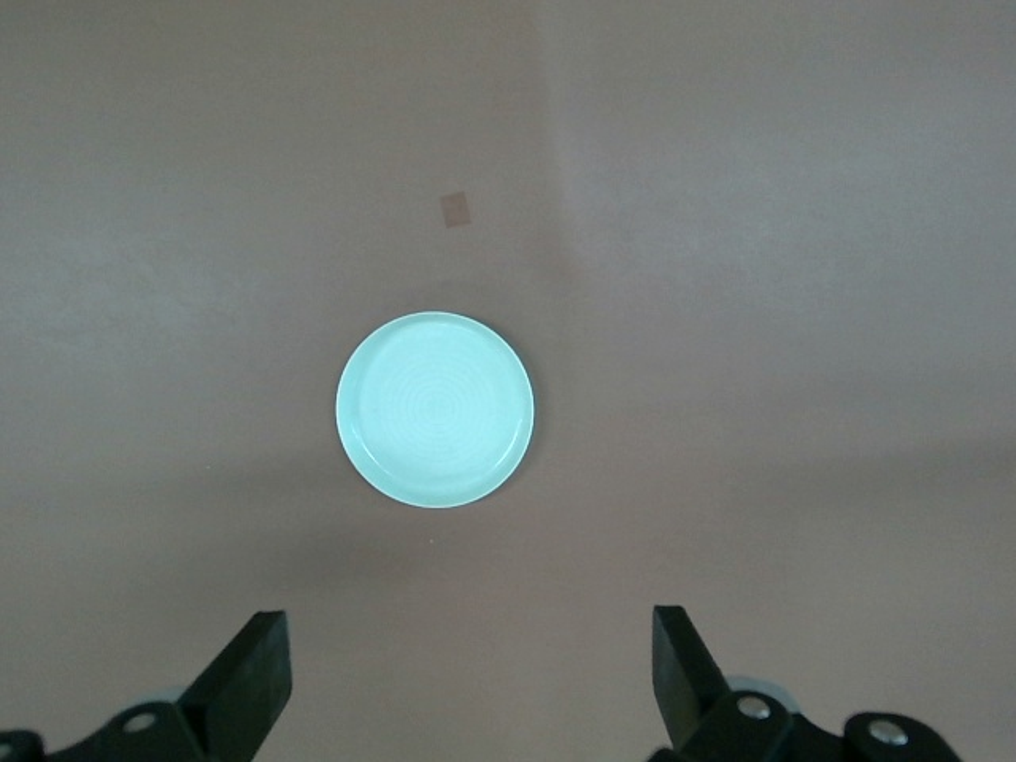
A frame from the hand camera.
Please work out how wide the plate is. 186 mm
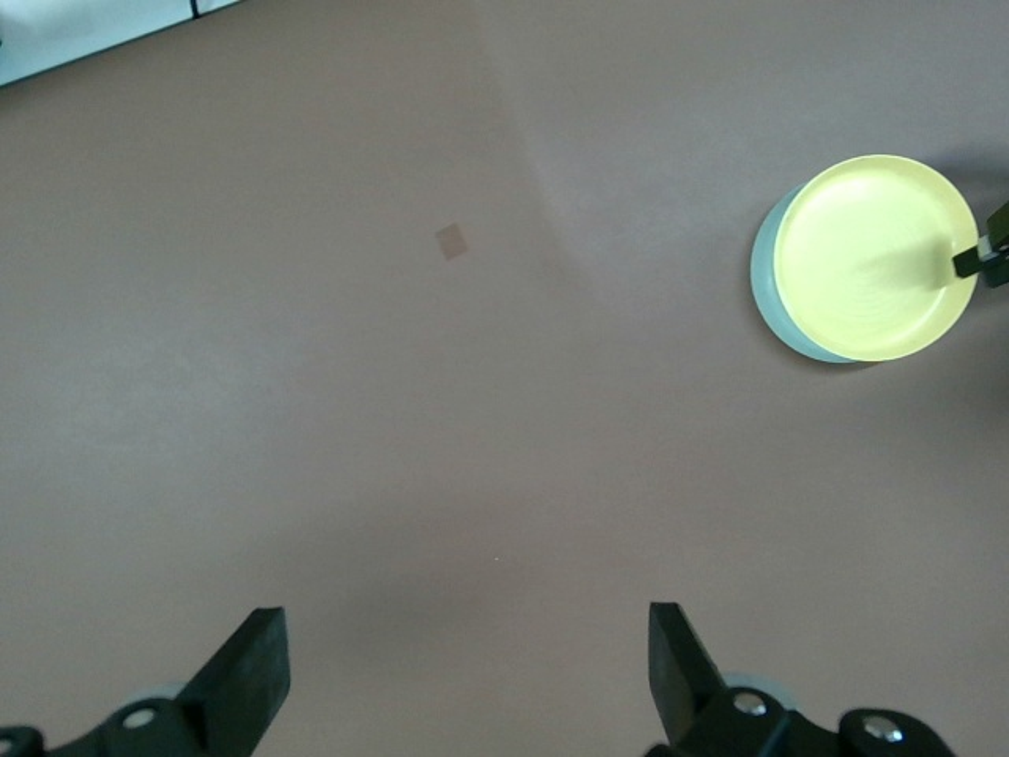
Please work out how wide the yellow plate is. 164 mm
